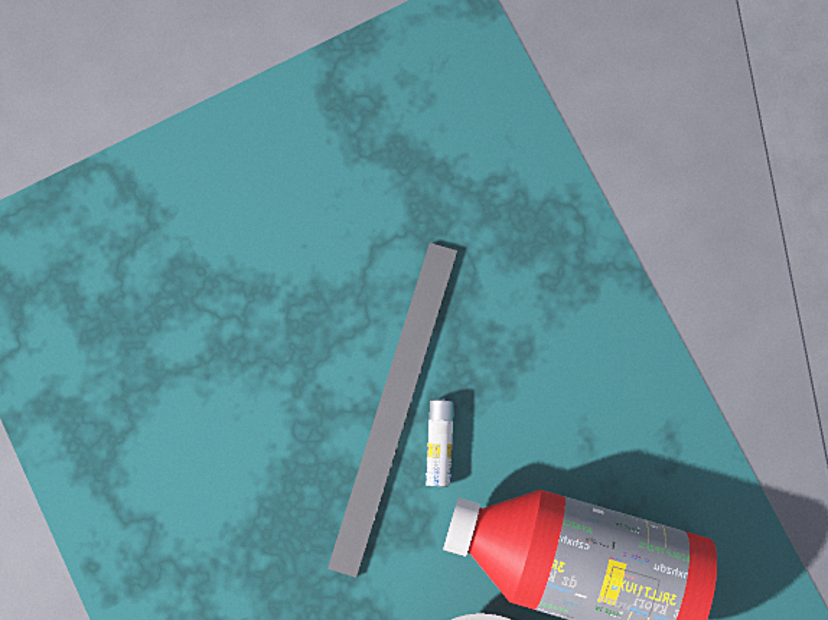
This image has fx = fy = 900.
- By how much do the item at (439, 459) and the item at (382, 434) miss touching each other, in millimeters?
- 11 mm
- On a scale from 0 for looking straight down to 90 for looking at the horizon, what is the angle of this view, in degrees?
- 9°
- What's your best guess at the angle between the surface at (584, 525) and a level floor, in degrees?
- 42°
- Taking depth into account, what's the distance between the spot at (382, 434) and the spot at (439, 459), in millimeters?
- 38 mm
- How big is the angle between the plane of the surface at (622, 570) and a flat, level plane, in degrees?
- 8°
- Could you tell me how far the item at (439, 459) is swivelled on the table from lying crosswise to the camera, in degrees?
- 87°
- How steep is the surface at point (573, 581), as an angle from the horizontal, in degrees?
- 16°
